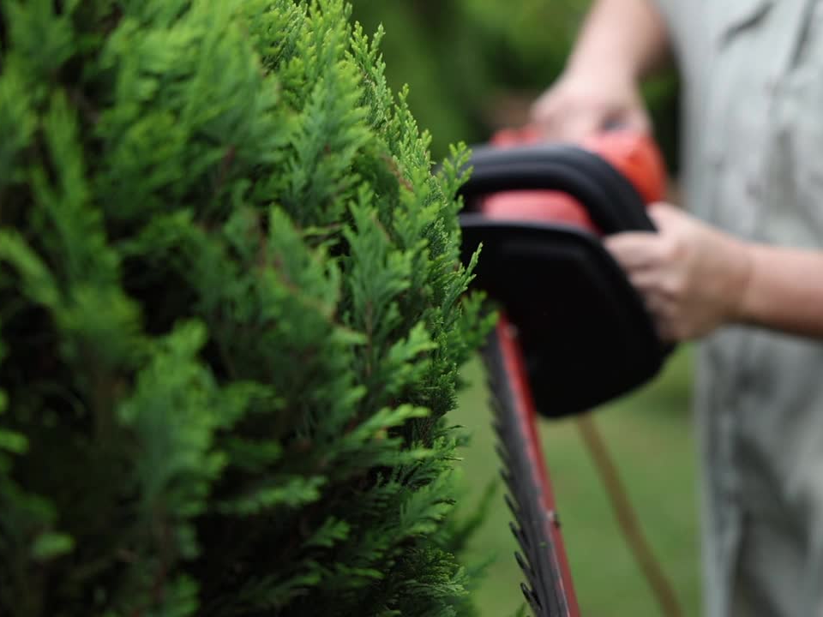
depth of the black plastic handle guard at (x=565, y=179)
In m, please. Format: JSON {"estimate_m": 1.297}
depth of pixel (x=319, y=308)
In m, please. Format: JSON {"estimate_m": 0.845}
depth of pixel (x=299, y=186)
In m, please. Format: JSON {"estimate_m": 0.881}
depth of pixel (x=21, y=345)
In m, please. Format: JSON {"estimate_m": 0.822}
